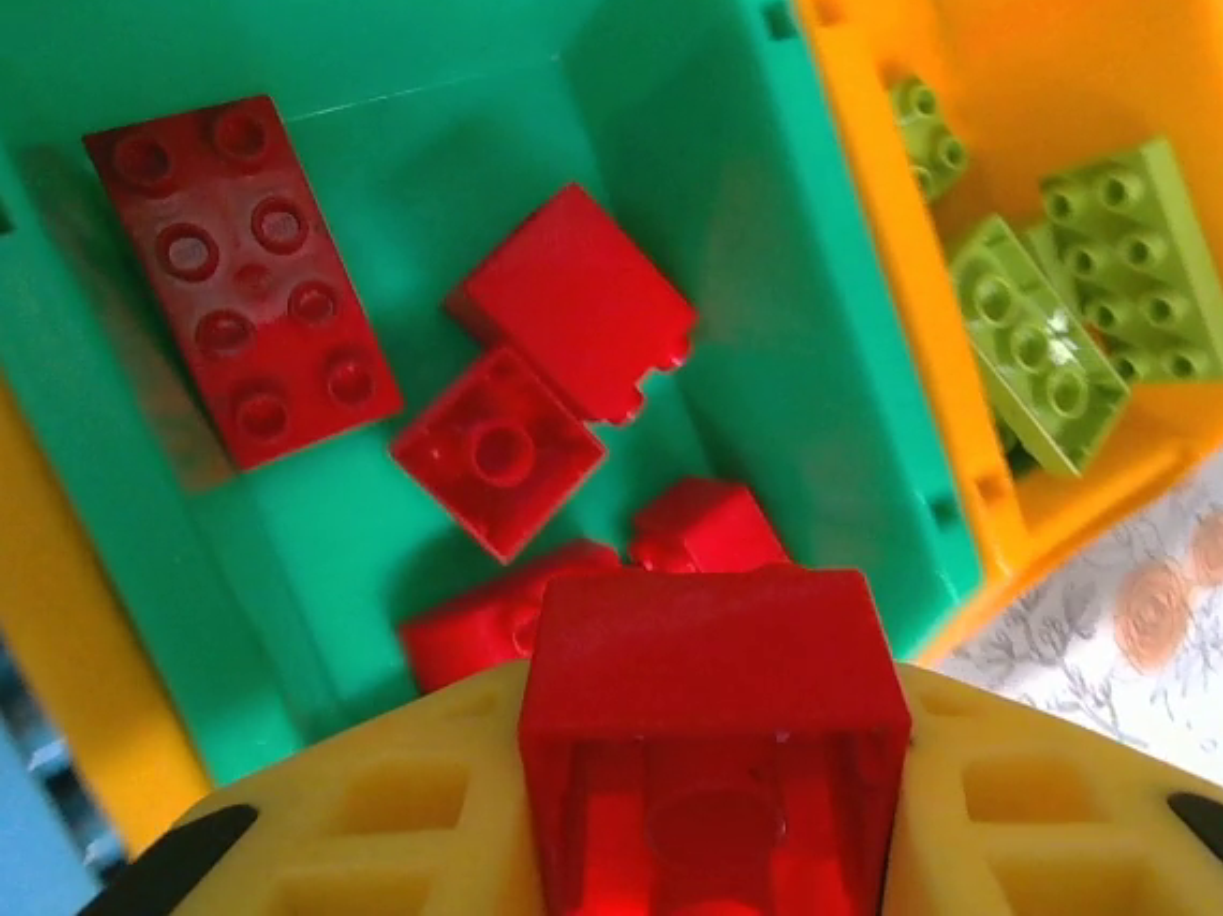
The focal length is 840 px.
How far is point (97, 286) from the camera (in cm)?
10.9
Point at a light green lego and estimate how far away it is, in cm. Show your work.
Position in the image: (1131, 252)
Edges: (1094, 166), (1172, 381)
Apparent size = √((1172 − 1094)² + (381 − 166)²) = 229 px
Physical size ≈ 5.9 cm
Depth = focal length × physical size ÷ apparent size = 840 × 5.9 ÷ 229 = 21.6 cm
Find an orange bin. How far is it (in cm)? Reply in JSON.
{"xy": [1065, 16], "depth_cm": 21.0}
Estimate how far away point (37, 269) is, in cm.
9.3
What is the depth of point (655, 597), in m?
0.08
